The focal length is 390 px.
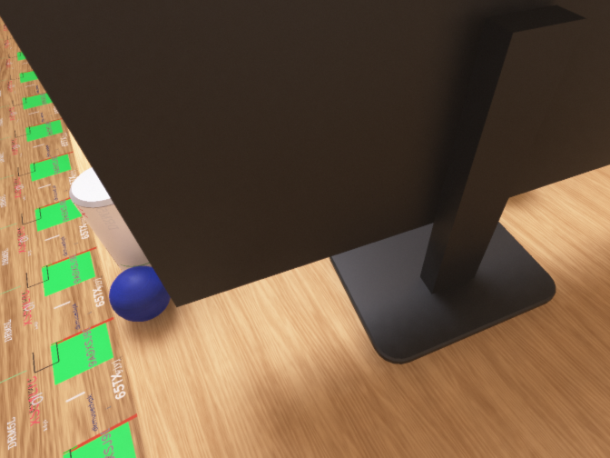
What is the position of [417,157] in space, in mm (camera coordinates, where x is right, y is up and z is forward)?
(87, 55, 292)

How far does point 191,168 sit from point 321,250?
0.451ft

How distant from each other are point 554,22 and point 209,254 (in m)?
0.269

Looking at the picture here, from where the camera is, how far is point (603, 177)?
0.524 metres

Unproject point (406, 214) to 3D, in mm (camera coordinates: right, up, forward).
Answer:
(91, 13, 338)

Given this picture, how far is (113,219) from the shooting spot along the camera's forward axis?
1.278ft

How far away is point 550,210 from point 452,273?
213 mm

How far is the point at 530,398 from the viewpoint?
0.337 meters

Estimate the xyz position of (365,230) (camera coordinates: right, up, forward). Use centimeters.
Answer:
(5.3, -0.1, 33.4)

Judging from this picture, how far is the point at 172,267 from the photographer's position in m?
0.289

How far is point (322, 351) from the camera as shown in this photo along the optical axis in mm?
387

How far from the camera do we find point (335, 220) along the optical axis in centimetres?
31.2

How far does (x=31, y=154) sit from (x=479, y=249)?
2.348 metres

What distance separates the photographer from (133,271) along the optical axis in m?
0.402

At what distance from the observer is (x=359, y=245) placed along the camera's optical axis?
347 mm

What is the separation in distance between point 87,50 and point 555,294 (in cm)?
46.1

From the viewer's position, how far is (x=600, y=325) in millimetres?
377

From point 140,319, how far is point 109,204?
0.379 ft
